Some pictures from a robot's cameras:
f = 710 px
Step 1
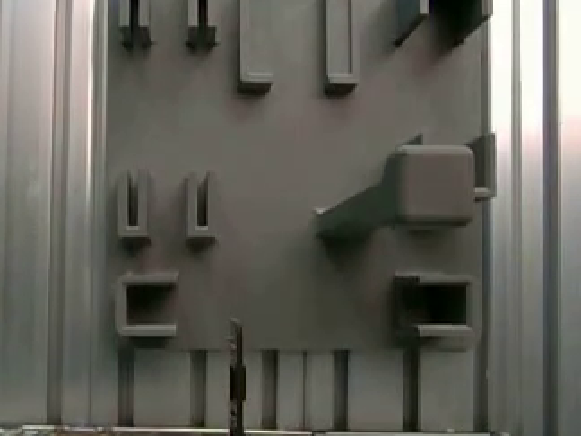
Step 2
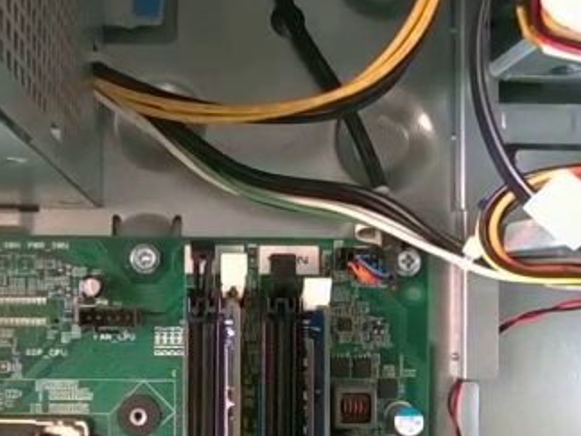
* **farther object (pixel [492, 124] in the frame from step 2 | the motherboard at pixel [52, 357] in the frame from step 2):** the motherboard at pixel [52, 357] in the frame from step 2
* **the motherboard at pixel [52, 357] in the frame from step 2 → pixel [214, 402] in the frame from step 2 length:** 4.6 cm
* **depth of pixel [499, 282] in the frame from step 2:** 21.8 cm
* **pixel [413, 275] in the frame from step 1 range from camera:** 37.5 cm
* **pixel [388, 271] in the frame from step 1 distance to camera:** 40.1 cm
